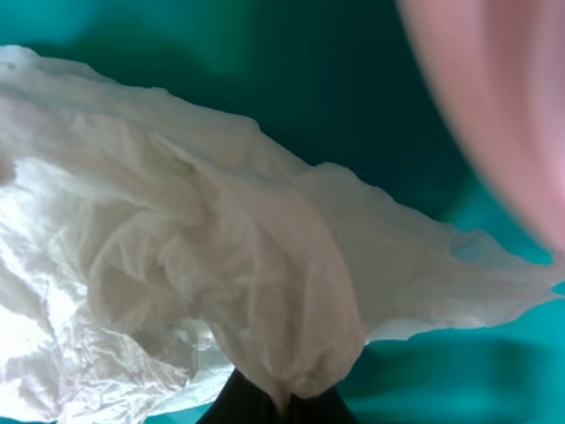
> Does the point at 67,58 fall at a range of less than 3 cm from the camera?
no
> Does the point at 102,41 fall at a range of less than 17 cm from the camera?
yes
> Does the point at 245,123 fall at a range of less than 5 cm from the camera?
no
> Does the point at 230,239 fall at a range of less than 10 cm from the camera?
yes
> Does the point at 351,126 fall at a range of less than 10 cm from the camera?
yes
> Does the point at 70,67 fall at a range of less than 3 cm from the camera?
no
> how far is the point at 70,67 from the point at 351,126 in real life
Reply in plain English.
roughly 5.6 cm
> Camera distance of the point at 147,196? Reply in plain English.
The camera is 7.1 cm from the point at 147,196.
